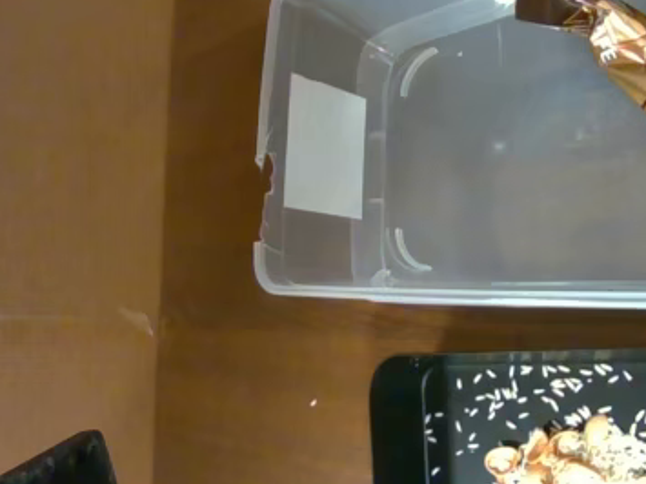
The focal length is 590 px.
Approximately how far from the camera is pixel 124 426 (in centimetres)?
58.7

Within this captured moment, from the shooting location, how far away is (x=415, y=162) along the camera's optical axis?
0.387m

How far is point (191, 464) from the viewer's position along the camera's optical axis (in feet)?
1.812

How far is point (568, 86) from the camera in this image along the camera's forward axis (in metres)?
0.313

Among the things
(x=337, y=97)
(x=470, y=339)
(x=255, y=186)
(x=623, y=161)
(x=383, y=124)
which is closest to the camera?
(x=623, y=161)

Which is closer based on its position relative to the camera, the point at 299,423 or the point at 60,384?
the point at 299,423

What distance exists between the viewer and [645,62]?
259 mm

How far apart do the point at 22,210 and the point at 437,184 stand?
1.217 feet

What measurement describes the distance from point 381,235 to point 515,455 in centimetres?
16.3

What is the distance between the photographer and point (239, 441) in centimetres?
50.5

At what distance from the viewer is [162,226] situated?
62.7 centimetres

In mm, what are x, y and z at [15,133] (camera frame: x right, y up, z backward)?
(-261, 93, -547)

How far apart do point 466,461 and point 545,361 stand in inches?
3.15

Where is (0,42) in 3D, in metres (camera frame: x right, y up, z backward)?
(-0.272, 0.170, -0.547)

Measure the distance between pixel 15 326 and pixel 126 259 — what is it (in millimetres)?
111

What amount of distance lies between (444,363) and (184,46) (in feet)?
1.471

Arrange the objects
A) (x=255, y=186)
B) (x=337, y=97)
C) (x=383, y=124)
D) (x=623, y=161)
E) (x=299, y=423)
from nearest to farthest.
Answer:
(x=623, y=161) < (x=337, y=97) < (x=383, y=124) < (x=299, y=423) < (x=255, y=186)

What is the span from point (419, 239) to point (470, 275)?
0.150 ft

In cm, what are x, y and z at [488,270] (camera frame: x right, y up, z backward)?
(9.8, -1.7, -33.9)

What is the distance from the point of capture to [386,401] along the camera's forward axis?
353 mm

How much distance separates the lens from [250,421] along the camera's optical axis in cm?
49.7

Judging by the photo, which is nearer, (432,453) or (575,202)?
(575,202)

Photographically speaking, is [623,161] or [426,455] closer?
[623,161]
